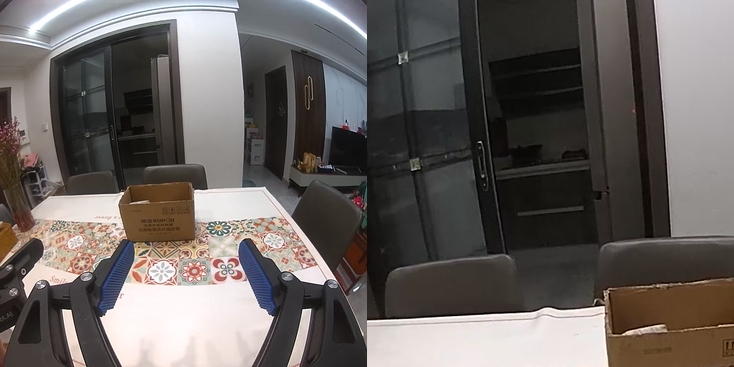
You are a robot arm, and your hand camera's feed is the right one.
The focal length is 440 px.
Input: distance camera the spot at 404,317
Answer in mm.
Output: I'd say 1019 millimetres.
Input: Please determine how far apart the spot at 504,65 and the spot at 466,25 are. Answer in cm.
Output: Close to 207 centimetres.
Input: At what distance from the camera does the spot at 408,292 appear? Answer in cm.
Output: I'd say 103 centimetres.
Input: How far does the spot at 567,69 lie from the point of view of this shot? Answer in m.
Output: I'd say 3.74 metres.
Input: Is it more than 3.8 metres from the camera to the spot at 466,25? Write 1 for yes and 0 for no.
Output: 0
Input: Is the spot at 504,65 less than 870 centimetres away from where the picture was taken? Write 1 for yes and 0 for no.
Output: 1
